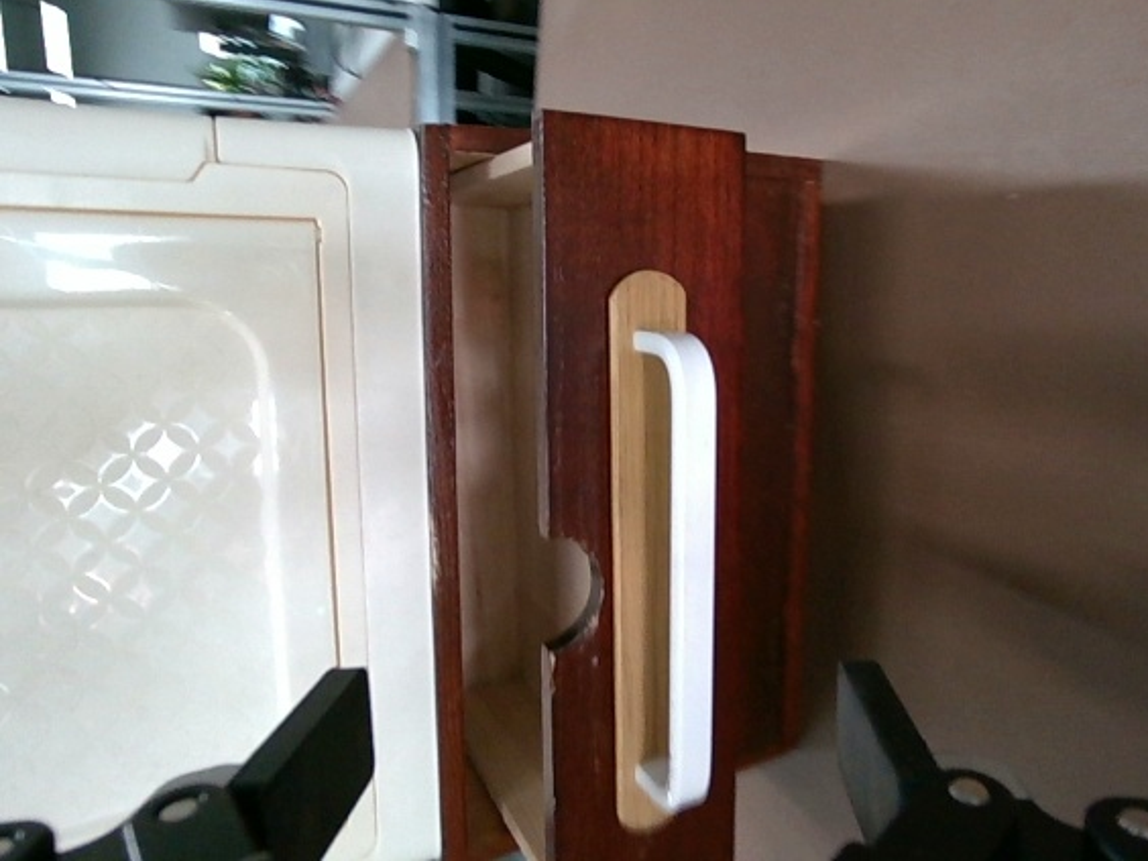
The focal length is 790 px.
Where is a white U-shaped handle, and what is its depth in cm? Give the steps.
Pixel: (678, 566)
Edge pixels: (674, 332), (676, 812)
Size in pixels = √((676 − 674)² + (812 − 332)²) = 480 px
True size ≈ 16.1 cm
Distance from the camera = focal length × true size ÷ size in pixels = 790 × 16.1 ÷ 480 = 26.5 cm
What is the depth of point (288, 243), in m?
0.305
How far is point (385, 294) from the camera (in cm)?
32.4
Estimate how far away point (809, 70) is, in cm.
41.5
